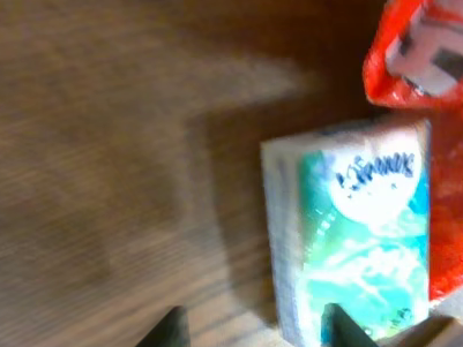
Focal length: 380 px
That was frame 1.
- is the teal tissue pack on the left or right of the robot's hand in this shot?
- right
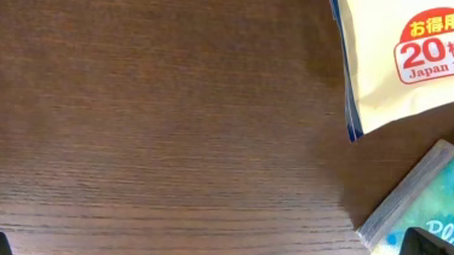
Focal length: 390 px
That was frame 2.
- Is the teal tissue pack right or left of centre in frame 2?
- right
